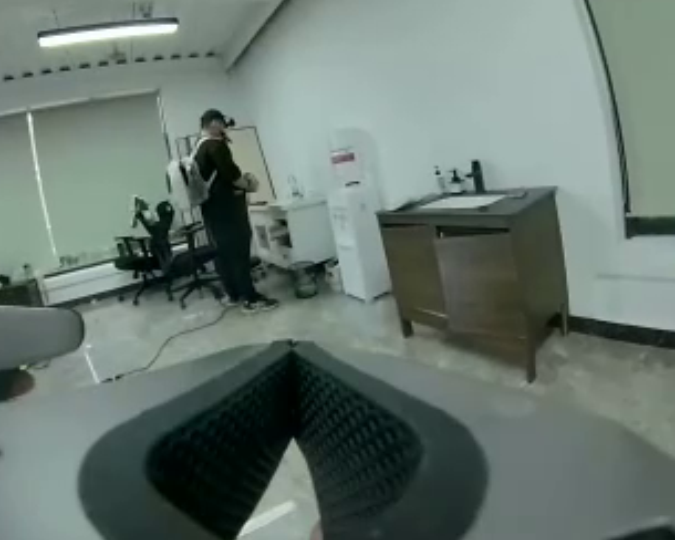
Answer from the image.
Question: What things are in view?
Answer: In view are a person with a backpack, office chairs, a white water dispenser, a dark wooden cabinet with a sink and faucet, bottles, window blinds, a ceiling light, a cable on the floor and the gripper.

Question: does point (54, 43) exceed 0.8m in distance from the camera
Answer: Yes.

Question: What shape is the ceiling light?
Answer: The ceiling light is a long, thin rectangle.

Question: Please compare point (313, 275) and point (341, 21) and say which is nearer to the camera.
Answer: point (341, 21)

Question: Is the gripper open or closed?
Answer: Closed, with the fingertips touching

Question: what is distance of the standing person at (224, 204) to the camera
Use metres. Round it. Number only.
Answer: 2.6

